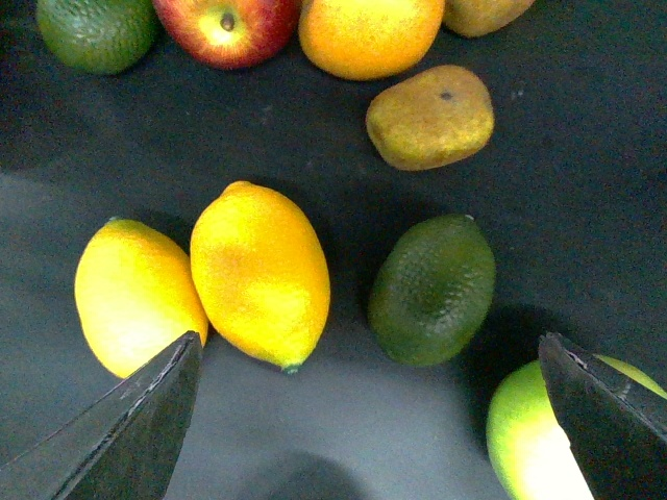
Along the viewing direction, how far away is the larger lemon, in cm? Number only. 18.9
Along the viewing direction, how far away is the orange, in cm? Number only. 22.7
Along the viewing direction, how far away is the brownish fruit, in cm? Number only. 22.0
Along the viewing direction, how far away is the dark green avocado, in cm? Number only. 19.1
